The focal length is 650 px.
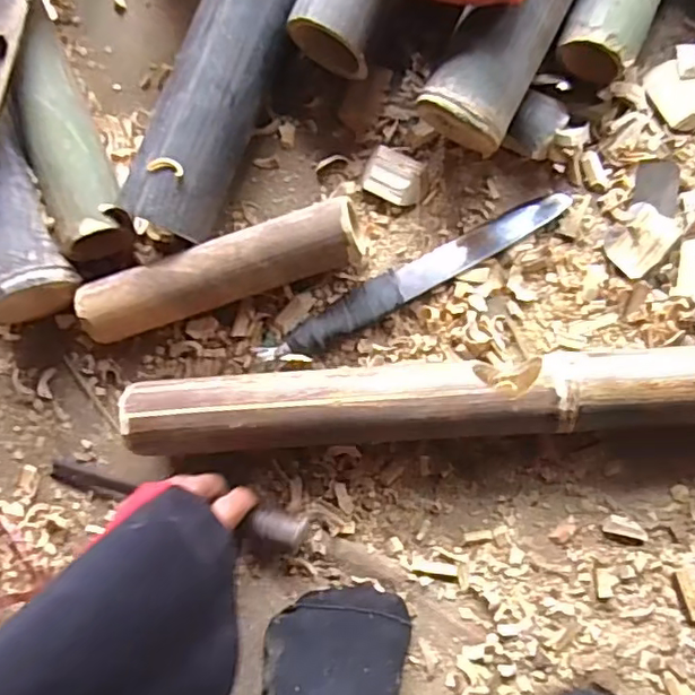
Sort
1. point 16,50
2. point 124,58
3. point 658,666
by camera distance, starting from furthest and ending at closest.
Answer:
point 124,58
point 16,50
point 658,666

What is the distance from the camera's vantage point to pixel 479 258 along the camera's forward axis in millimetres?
531

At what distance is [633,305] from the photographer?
1.656 feet

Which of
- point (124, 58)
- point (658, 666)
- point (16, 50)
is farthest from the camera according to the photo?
point (124, 58)

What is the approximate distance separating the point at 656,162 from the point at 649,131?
2.5cm

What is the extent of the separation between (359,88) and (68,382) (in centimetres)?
36.3

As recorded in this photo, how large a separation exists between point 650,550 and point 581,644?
9.1cm

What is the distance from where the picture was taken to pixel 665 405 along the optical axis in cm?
45.3

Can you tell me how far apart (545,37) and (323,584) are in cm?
46.7

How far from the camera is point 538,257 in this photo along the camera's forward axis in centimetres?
52.6

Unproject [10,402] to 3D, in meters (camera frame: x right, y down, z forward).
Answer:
(-0.299, 0.050, 0.611)

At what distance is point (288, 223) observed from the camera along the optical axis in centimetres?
51.7

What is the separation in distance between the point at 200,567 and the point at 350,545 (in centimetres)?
26.8

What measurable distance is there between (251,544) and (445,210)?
0.32 meters

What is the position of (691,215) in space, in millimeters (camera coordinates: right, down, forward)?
(275, -106, 502)

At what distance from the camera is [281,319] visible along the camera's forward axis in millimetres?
561

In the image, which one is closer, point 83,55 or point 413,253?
point 413,253

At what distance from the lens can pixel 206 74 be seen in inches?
20.50

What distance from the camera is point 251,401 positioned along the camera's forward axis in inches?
19.66

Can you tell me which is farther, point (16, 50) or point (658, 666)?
point (16, 50)

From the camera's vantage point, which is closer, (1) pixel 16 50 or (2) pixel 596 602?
(2) pixel 596 602

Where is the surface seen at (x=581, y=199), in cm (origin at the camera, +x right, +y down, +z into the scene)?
(19.2, -12.1, 52.3)

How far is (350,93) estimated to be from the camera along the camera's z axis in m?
0.57
